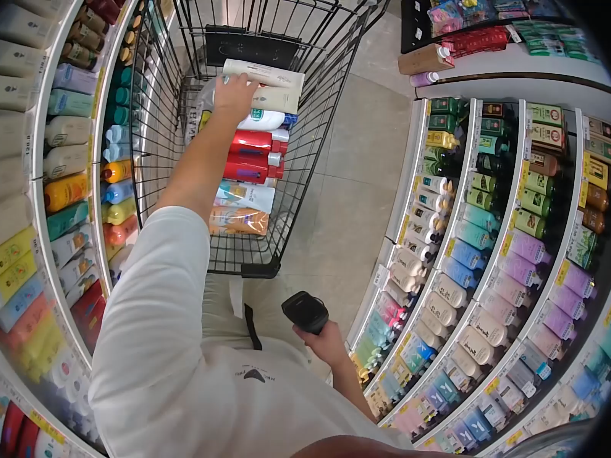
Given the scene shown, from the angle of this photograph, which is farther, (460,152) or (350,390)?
(460,152)

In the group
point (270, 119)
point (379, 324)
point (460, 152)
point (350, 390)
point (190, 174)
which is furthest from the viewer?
point (379, 324)

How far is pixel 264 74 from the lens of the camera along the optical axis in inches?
19.22

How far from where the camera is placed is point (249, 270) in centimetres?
52.7

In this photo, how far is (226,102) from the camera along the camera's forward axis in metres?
0.403

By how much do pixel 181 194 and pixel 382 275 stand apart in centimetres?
137.4

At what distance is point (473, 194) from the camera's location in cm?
89.2

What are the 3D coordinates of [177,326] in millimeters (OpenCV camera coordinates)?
(-99, 77, 153)

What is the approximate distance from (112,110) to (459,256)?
1.599 meters

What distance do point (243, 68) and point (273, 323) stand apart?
701 mm

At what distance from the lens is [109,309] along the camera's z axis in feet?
0.455

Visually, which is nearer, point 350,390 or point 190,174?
point 190,174

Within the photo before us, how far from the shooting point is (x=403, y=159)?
1330 mm

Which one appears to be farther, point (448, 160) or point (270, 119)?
point (448, 160)

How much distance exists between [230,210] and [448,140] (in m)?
1.113

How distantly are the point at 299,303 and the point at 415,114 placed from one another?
1324mm

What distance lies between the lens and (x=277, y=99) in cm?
52.9

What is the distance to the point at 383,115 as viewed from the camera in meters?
1.204

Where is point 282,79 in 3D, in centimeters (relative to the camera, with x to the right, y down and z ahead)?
(-5.1, -38.2, 51.0)

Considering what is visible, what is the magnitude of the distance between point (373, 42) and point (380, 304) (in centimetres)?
165.1

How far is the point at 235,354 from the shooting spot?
25.6 centimetres

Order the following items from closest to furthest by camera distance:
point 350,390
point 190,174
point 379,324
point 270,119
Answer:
point 190,174 → point 350,390 → point 270,119 → point 379,324

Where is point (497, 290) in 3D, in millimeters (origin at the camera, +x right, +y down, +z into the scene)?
(821, 248, 715)
